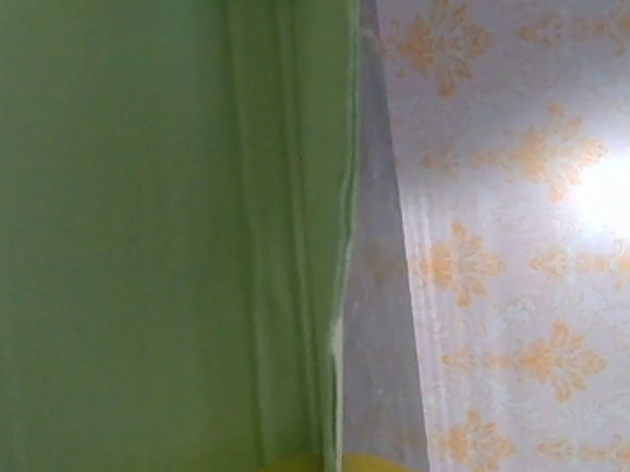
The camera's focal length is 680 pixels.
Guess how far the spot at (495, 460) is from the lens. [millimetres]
494mm, roughly.
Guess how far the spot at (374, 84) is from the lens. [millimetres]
392mm, roughly.
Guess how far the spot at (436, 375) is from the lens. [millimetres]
482mm, roughly.
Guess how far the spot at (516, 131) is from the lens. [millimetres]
399mm, roughly.
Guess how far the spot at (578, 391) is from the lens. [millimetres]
451mm, roughly.
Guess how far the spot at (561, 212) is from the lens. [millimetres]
409mm, roughly.
